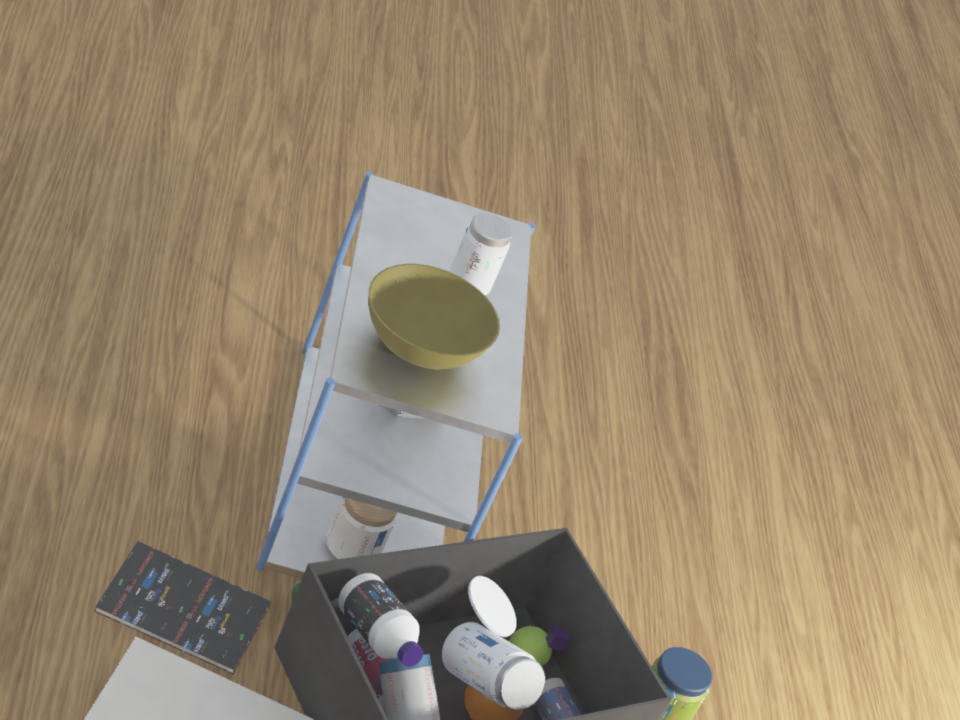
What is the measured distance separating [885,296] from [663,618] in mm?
1150

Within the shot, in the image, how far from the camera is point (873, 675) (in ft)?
9.087

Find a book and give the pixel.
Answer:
(183,607)

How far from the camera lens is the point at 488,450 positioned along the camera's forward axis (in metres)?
2.863

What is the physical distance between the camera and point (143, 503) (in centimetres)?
253.9

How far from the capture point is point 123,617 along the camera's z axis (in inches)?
93.15

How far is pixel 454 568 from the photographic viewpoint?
2.472 meters

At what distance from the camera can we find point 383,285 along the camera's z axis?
7.910 ft

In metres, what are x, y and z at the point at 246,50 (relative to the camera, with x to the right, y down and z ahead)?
(-0.447, -0.592, 3.496)

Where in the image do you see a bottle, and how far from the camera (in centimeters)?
[381,619], 227.6 centimeters

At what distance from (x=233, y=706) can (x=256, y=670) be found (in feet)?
0.332

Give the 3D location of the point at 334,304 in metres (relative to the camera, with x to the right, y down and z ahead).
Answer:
(-0.215, -0.082, 2.702)

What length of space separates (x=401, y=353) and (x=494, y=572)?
377mm

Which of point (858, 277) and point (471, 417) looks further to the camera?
point (858, 277)

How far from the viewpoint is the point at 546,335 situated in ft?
10.288

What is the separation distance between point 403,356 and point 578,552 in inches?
15.43

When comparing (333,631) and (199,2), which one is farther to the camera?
(199,2)

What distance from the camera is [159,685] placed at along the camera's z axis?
2277 millimetres

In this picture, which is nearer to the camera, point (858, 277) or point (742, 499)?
point (742, 499)
